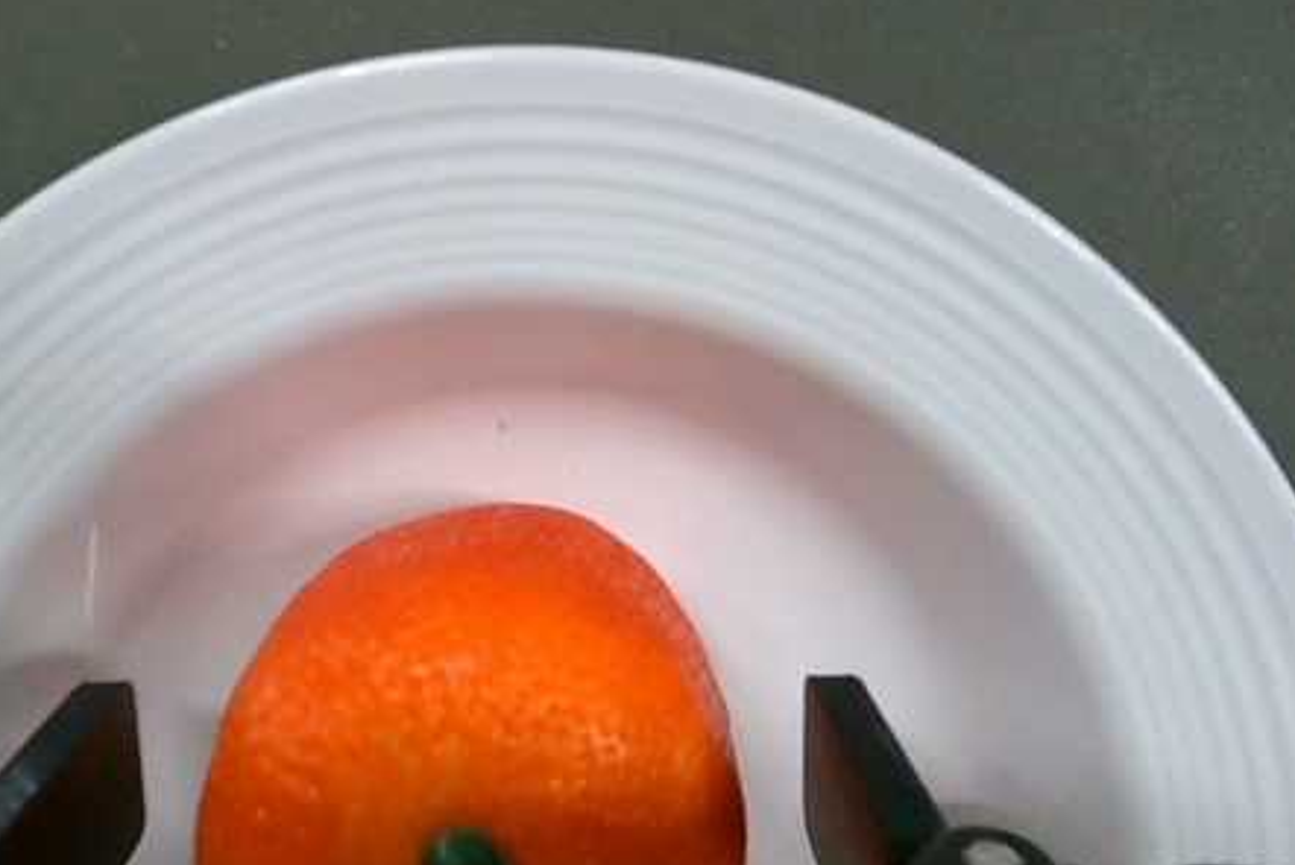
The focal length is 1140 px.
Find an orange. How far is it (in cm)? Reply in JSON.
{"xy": [470, 801], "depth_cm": 12.0}
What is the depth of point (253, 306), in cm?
15.0
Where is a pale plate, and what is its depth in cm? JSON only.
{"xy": [687, 303], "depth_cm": 15.2}
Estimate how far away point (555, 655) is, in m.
0.127
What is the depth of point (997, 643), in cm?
15.8
